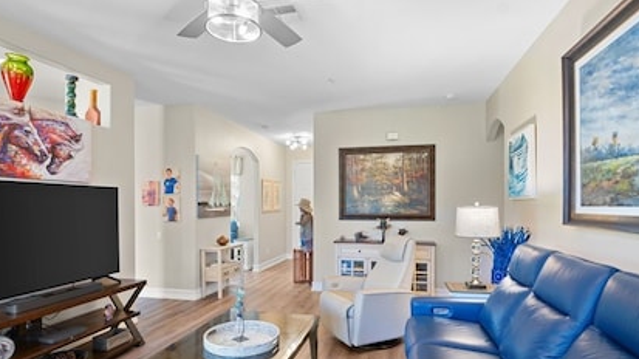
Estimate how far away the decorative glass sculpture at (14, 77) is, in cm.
274.2
